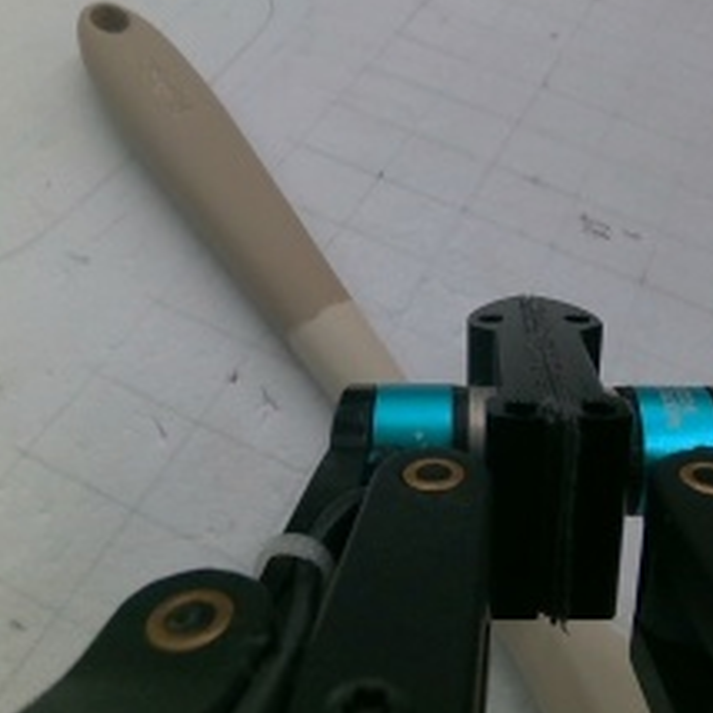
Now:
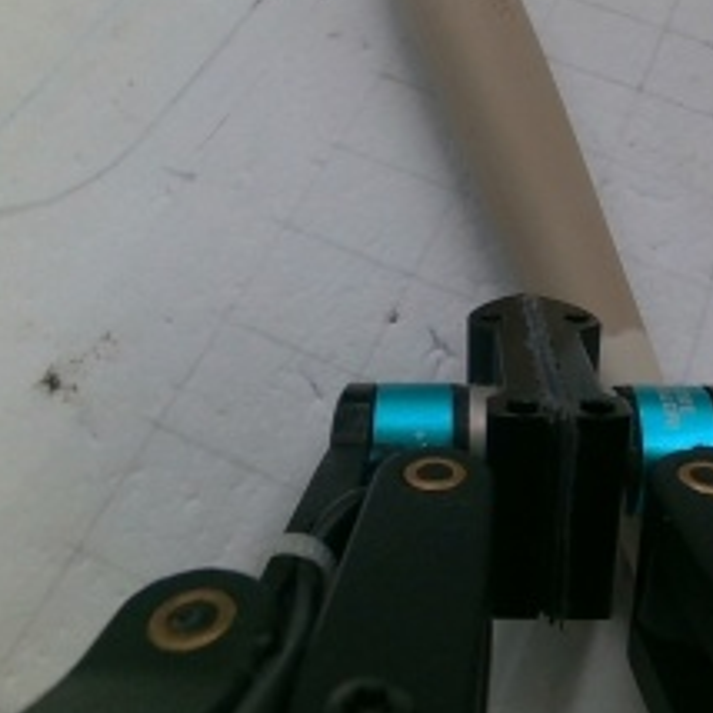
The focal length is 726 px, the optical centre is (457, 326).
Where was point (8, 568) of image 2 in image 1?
out of view
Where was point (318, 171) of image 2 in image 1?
[191, 261]
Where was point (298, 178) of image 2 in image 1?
[173, 265]
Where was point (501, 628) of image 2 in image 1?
hidden
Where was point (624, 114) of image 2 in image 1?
[448, 229]
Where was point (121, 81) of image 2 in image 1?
[40, 183]
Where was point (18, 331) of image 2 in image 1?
out of view
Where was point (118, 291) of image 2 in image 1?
[9, 347]
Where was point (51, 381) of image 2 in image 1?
out of view
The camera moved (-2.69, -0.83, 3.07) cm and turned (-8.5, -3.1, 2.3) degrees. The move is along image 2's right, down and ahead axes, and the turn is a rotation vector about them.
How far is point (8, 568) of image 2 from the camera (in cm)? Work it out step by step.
In image 1: out of view, so can't triangulate
Depth ≈ 9.7 cm
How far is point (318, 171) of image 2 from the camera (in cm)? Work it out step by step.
In image 1: (191, 261)
Lens distortion: small
Corrected for the turn = (191, 261) rotated by (8.5, 3.1, -2.3) degrees = (225, 163)
Disparity in x = 225 - 318 = -93 px
Pixels from centre = 225 - 457 = -232 px
Depth = (focal length × move right - pixels from centre × move ahead) / disparity = (726 × (-2.69) - (-232) × 3.07) / (-93) = (-1952.94 - (-712.24)) / (-93) = -1240.7 / (-93) = 13.3 cm
